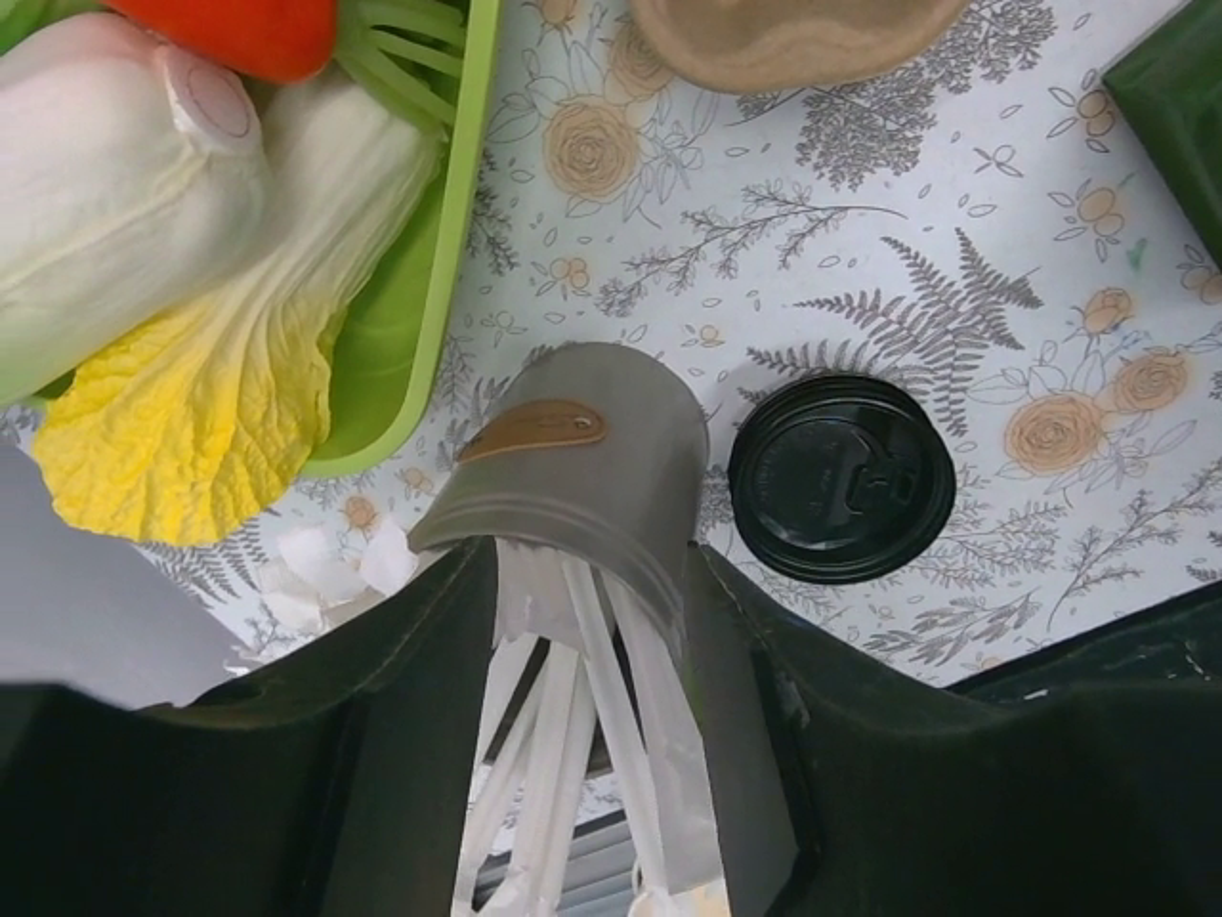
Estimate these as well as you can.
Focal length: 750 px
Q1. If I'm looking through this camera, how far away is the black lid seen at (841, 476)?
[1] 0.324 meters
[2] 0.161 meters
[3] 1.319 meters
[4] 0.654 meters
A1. 1

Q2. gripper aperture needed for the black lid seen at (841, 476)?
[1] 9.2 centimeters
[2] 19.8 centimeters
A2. 1

